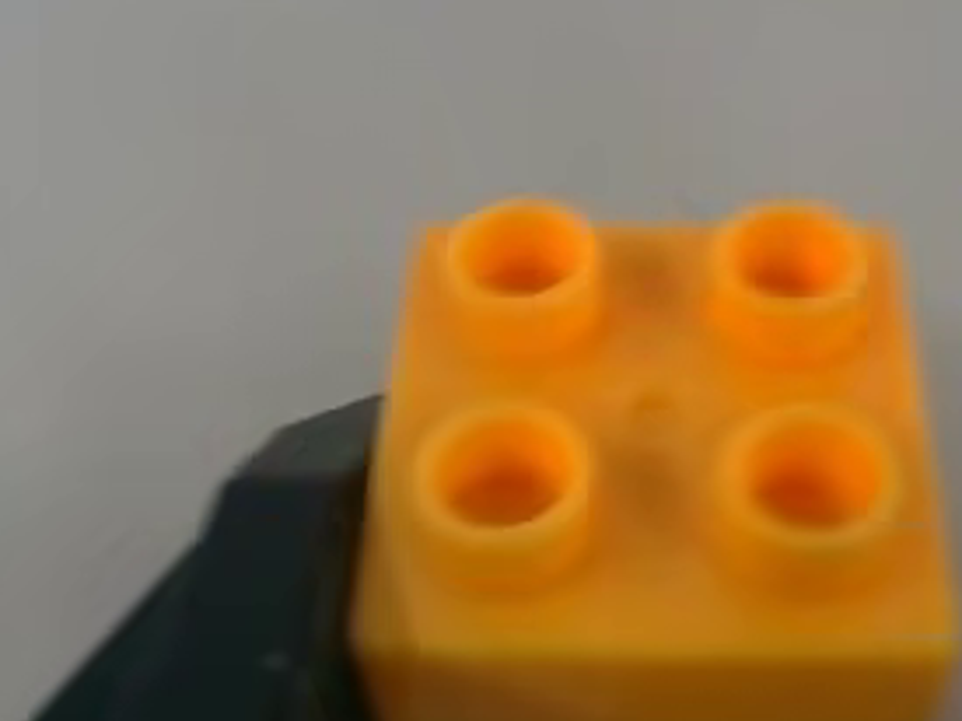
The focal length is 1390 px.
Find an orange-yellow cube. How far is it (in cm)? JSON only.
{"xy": [655, 617], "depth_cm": 6.9}
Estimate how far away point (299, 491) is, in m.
0.078
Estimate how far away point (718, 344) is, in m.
0.084
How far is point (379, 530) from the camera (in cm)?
7.9
